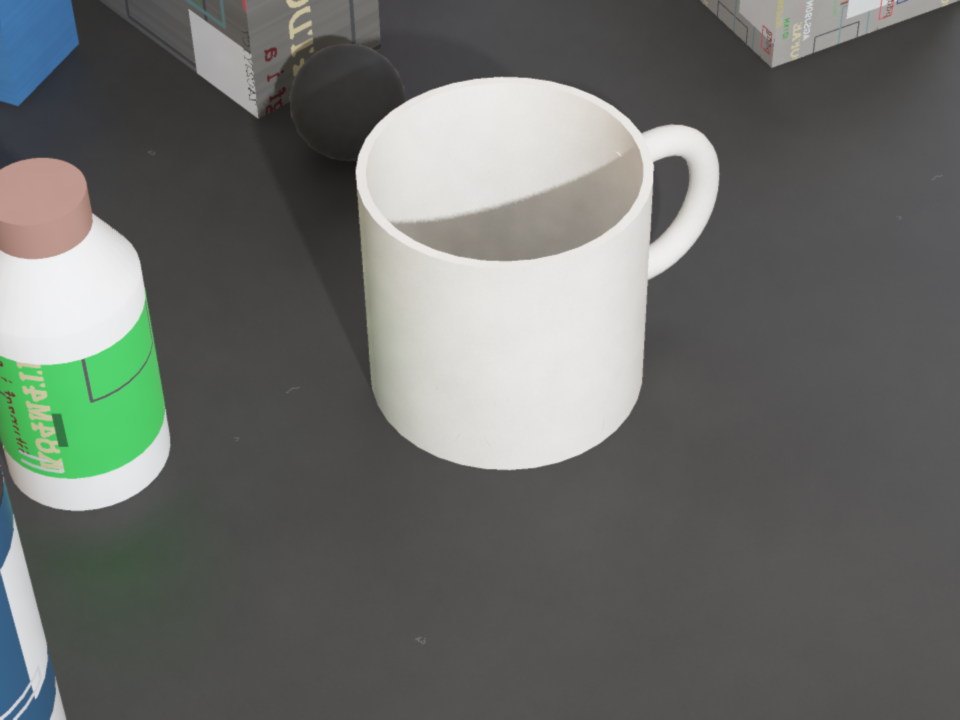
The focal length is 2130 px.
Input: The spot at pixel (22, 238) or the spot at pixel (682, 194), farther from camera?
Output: the spot at pixel (682, 194)
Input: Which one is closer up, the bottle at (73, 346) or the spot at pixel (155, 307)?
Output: the bottle at (73, 346)
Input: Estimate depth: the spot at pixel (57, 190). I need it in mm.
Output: 615 mm
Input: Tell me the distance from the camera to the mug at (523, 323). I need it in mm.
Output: 638 mm
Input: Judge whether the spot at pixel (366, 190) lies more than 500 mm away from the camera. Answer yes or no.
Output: yes
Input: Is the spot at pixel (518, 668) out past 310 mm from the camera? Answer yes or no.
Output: yes
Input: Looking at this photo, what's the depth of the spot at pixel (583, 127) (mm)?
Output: 686 mm
